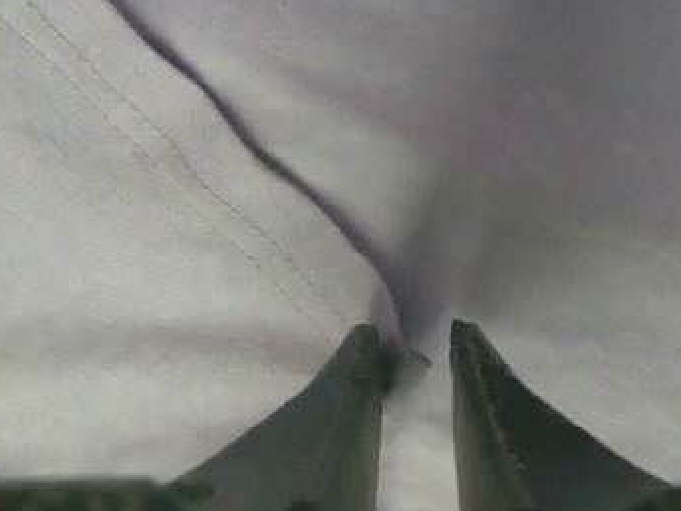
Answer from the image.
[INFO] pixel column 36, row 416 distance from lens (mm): 218
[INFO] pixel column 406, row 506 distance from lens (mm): 190
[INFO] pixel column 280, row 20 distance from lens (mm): 132
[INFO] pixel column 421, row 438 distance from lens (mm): 176
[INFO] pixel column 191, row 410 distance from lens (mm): 195
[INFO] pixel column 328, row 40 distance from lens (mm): 131
